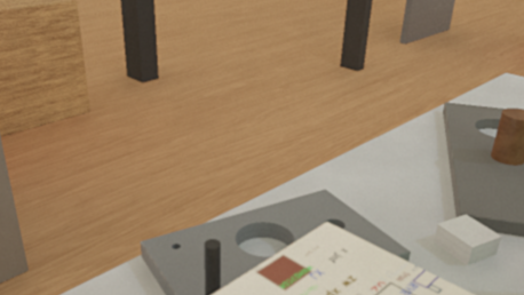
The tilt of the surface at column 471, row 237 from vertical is 90 deg.
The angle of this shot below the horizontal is 26 deg.
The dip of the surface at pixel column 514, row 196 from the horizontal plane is 0 deg.
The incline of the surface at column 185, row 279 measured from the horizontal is 0 deg.
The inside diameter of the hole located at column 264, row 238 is 3 cm.
